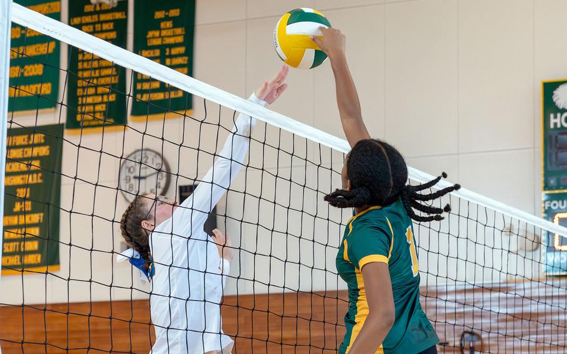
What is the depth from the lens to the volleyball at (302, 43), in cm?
340.4
